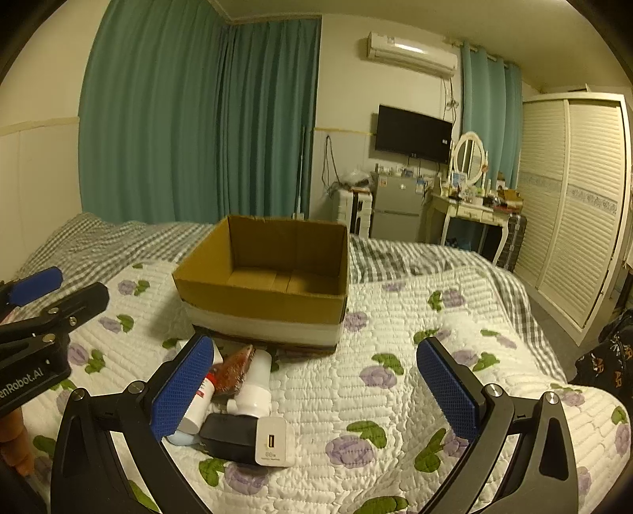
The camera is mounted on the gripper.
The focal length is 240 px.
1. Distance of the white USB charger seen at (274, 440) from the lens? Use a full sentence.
The camera sees the white USB charger seen at (274, 440) at a depth of 17.9 centimetres.
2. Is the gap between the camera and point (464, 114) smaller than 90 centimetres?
nope
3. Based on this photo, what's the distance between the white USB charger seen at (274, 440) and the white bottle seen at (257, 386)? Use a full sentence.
The actual distance between the white USB charger seen at (274, 440) and the white bottle seen at (257, 386) is close to 7.8 centimetres.
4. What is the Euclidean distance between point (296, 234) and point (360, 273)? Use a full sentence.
Taking depth into account, point (296, 234) and point (360, 273) are 16.9 centimetres apart.
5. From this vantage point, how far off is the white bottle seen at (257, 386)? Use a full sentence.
The white bottle seen at (257, 386) sits 24.7 centimetres from the camera.
